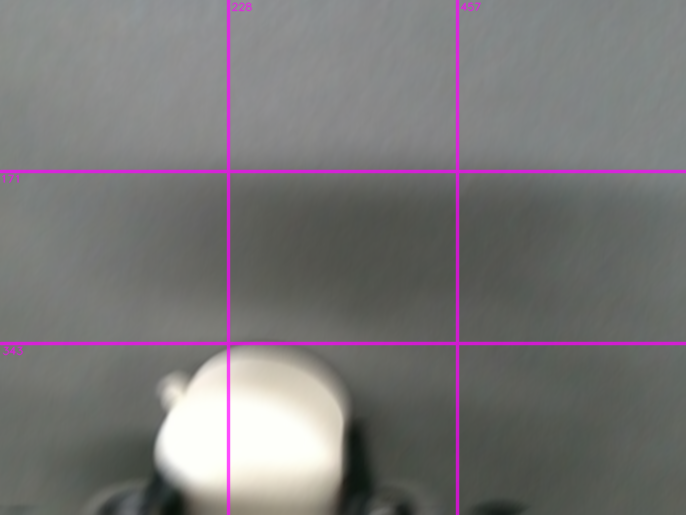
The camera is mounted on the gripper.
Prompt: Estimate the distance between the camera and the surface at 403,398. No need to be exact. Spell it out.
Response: sixteen centimetres

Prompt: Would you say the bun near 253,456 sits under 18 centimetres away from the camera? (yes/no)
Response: yes

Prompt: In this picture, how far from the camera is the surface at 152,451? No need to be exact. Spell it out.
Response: sixteen centimetres

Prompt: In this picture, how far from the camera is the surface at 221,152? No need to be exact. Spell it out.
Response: fourteen centimetres

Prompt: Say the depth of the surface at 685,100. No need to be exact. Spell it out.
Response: fourteen centimetres

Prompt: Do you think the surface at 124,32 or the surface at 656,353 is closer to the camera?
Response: the surface at 124,32

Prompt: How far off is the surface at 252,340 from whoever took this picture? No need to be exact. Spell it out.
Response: fifteen centimetres

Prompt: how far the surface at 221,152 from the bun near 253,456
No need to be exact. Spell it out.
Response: seven centimetres

